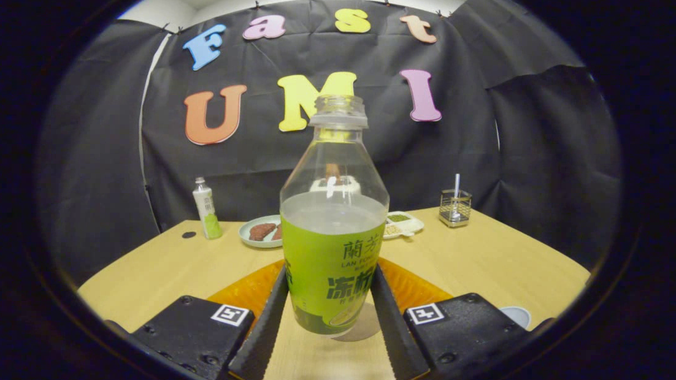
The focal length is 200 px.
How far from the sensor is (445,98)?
2.431 ft

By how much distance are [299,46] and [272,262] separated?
3.173ft

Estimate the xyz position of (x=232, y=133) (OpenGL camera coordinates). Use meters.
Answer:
(-0.427, 0.257, -0.685)

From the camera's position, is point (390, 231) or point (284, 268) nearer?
point (284, 268)

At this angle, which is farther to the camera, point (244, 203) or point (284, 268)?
point (244, 203)

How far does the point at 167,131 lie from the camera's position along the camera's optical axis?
0.606m

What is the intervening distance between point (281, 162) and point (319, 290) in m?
0.689

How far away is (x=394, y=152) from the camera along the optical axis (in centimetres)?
76.6

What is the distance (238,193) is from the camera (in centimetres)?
72.0

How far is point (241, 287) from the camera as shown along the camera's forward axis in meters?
0.093

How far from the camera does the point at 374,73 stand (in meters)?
0.709

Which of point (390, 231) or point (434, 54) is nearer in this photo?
point (390, 231)

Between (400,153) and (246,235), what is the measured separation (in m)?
0.662

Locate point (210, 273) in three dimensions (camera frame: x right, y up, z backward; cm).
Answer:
(-26.8, -20.8, -31.9)

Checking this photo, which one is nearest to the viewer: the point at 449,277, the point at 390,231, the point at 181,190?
the point at 449,277

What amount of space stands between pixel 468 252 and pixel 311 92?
821mm

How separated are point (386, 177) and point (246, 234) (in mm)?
567

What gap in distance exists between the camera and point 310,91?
0.708 m

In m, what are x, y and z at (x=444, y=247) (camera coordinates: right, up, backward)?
(0.252, -0.159, -0.399)

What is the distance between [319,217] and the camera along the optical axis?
9.0 centimetres

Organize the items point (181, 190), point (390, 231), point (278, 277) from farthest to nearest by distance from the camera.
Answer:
point (181, 190) → point (390, 231) → point (278, 277)

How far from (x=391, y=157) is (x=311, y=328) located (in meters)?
0.746

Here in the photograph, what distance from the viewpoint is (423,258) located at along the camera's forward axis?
0.372 metres
